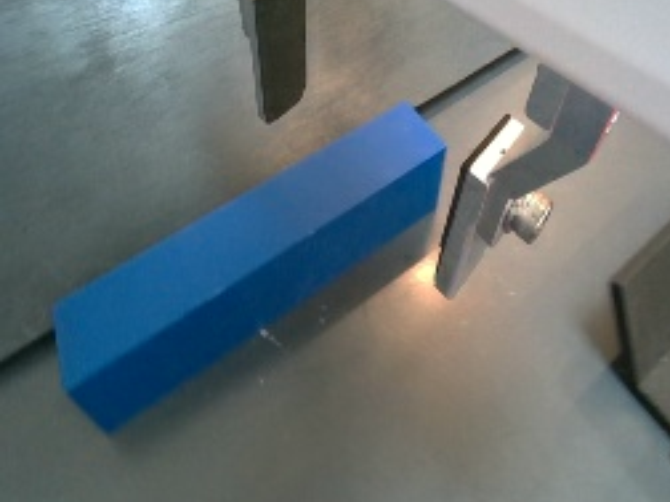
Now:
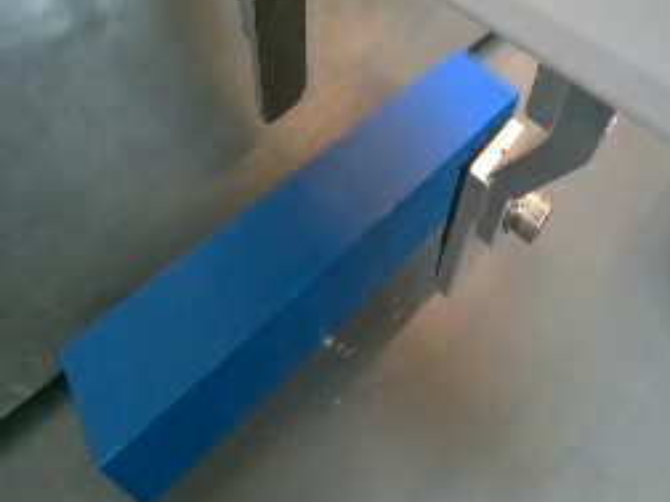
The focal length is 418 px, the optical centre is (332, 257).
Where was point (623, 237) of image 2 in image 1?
[533, 283]
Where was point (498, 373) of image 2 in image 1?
[395, 380]
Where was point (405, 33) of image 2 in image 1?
[370, 81]
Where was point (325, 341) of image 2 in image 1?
[262, 331]
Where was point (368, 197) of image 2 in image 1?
[298, 223]
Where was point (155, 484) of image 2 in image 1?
[114, 417]
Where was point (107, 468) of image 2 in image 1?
[77, 394]
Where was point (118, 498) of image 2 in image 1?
[89, 423]
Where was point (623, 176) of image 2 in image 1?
[548, 229]
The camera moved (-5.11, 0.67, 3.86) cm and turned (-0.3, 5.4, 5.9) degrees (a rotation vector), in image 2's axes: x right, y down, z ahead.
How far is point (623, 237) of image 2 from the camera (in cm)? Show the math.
Match in image 1: (533, 283)
Lens distortion: small
With the camera's turn undone = (533, 283) rotated by (0.3, -5.4, -5.9) degrees = (488, 262)
Shift in x = 488 - 623 = -135 px
Pixels from centre = 488 - 332 = 156 px
Depth = (focal length × move right - pixels from centre × move ahead) / shift = (418 × (-5.11) - 156 × 3.86) / (-135) = (-2135.98 - 602.16) / (-135) = -2738.14 / (-135) = 20.3 cm
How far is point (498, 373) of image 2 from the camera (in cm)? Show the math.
Match in image 1: (395, 380)
Lens distortion: small, but non-square pixels can throw off triangulation
Depth ≈ 16.8 cm
